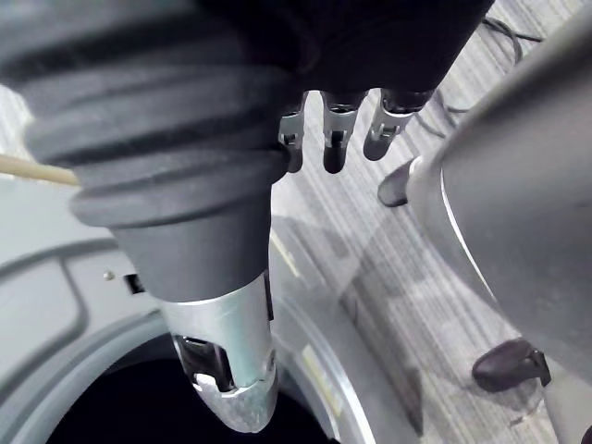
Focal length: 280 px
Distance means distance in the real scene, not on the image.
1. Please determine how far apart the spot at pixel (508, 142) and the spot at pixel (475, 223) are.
58 millimetres
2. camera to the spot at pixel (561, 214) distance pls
94 millimetres
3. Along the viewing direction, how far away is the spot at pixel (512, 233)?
113 millimetres
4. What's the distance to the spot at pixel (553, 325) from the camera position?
114 millimetres
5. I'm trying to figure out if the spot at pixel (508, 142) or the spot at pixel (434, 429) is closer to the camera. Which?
the spot at pixel (508, 142)
